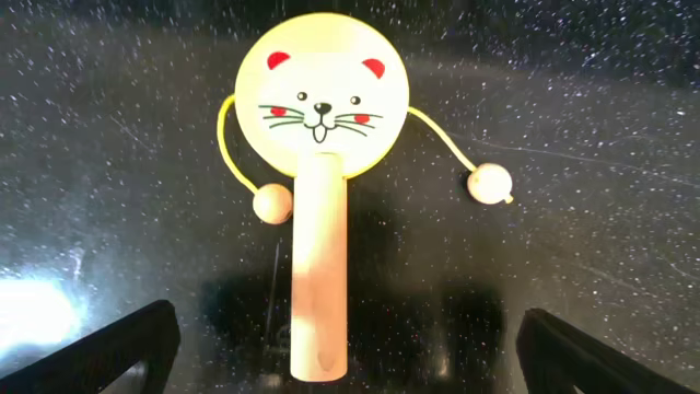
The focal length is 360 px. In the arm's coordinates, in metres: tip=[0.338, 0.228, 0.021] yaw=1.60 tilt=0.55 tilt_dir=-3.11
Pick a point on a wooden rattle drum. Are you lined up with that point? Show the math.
Wooden rattle drum: pixel (323, 99)
Where the gripper would land: (349, 327)
Error right in the picture ≈ -0.009 m
Error up in the picture ≈ 0.062 m
Picture right, in the arm's axes = (cos(yaw), sin(yaw)) = (cos(1.60), sin(1.60)) = (-0.029, 1.000)
Picture up, in the arm's axes = (-sin(yaw), cos(yaw)) = (-1.000, -0.029)
Move = error right × picture right + error up × picture up = -0.009 × (-0.029, 1.000) + 0.062 × (-1.000, -0.029) = (-0.062, -0.011) m
Target = tip + move = (0.338, 0.228) + (-0.062, -0.011) = (0.276, 0.217) m
Distance to move = √((-0.062)² + (-0.011)²) = 0.063 m
Lined up (within 0.02 m)? 0.063 ≥ 0.02, so no
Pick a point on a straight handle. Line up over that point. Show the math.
Straight handle: pixel (318, 273)
Where the gripper would land: (349, 327)
Error right in the picture ≈ -0.009 m
Error up in the picture ≈ 0.014 m
Picture right, in the arm's axes = (cos(yaw), sin(yaw)) = (cos(1.60), sin(1.60)) = (-0.029, 1.000)
Picture up, in the arm's axes = (-sin(yaw), cos(yaw)) = (-1.000, -0.029)
Move = error right × picture right + error up × picture up = -0.009 × (-0.029, 1.000) + 0.014 × (-1.000, -0.029) = (-0.014, -0.009) m
Target = tip + move = (0.338, 0.228) + (-0.014, -0.009) = (0.324, 0.219) m
Distance to move = √((-0.014)² + (-0.009)²) = 0.017 m
Lined up already (within 0.02 m)? 0.017 < 0.02, so yes
